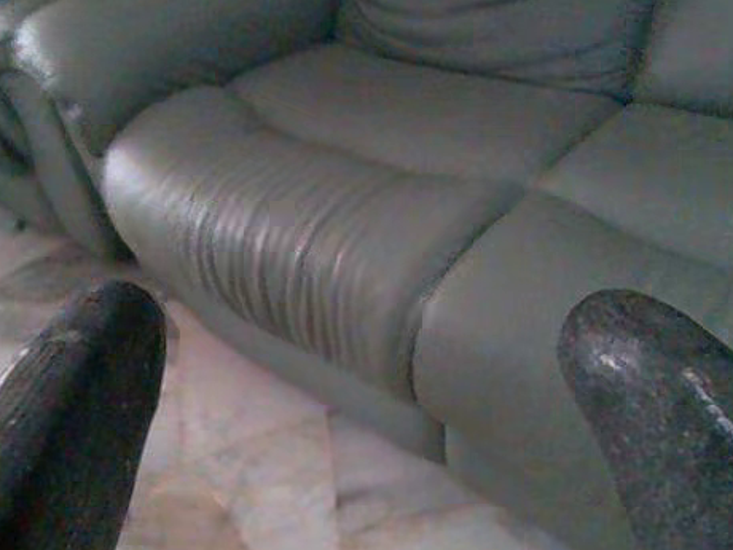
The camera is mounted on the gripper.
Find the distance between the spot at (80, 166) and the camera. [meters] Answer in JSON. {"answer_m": 1.093}
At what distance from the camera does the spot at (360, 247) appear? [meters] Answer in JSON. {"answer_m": 0.679}
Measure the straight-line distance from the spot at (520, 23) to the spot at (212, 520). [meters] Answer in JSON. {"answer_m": 0.832}
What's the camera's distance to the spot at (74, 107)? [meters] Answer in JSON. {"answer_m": 0.883}
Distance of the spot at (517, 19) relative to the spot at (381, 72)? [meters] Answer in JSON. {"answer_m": 0.206}
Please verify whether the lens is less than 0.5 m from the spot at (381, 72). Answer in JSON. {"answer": false}
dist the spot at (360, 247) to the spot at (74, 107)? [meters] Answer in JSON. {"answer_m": 0.494}
